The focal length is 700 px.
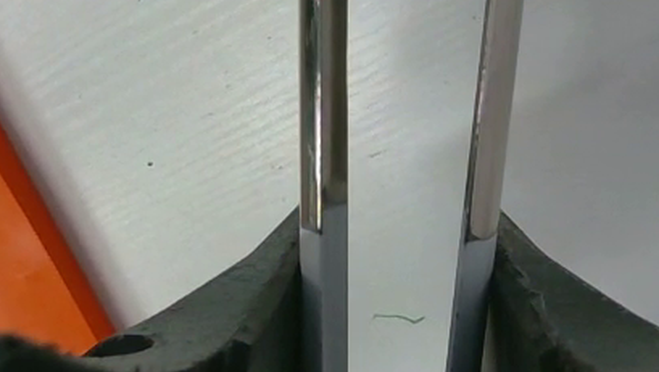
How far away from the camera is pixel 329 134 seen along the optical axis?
10.0cm

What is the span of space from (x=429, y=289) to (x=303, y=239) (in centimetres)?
12.1

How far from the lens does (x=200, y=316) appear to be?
0.289 feet

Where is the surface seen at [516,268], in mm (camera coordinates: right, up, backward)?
(28, -12, -101)

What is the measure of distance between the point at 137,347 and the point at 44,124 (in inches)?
6.57

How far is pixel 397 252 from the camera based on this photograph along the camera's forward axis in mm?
215

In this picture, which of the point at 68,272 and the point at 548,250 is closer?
the point at 548,250

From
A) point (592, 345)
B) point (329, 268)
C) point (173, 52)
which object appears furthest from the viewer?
point (173, 52)

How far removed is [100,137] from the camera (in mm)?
221

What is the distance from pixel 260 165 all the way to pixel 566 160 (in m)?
0.090

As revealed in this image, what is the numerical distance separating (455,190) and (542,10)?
0.058 meters

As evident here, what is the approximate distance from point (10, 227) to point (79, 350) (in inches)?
2.03

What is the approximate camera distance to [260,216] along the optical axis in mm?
220

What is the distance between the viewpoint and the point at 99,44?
0.206 metres

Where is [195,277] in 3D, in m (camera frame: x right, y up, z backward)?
(-0.043, -0.030, -0.239)

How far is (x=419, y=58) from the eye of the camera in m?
0.184

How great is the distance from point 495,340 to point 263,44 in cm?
11.6

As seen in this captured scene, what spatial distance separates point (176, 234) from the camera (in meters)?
0.233

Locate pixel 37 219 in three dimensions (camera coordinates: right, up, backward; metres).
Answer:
(-0.092, -0.010, -0.234)

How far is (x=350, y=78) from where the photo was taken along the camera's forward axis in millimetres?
192

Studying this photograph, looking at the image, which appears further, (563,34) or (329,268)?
(563,34)

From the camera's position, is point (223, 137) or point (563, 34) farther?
point (223, 137)

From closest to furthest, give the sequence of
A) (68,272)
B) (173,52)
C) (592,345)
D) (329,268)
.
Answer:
1. (592,345)
2. (329,268)
3. (173,52)
4. (68,272)
